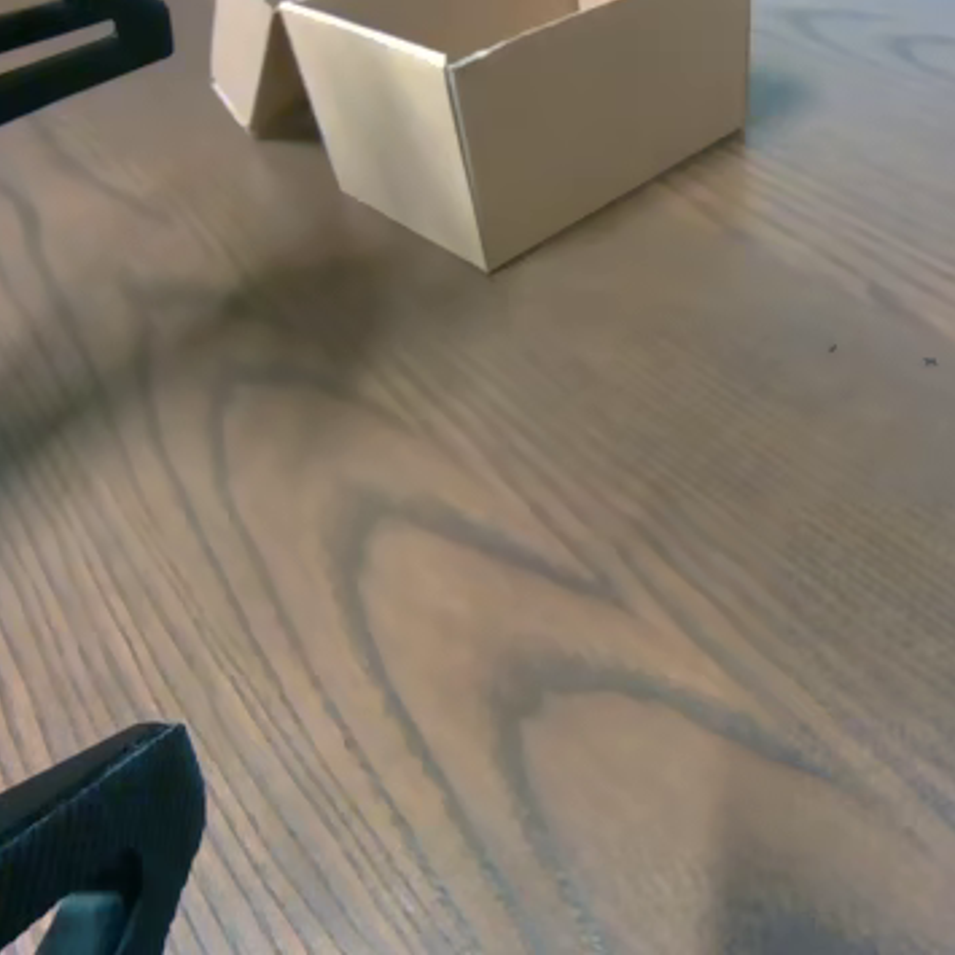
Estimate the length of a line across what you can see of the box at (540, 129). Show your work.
Real size ≈ 22.8 cm
Endpoints: (318, 129), (741, 129)
Size in the image = 741 - 318 = 423 px
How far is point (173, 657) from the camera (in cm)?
27.7
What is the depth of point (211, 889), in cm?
22.5
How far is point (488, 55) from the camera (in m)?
0.35
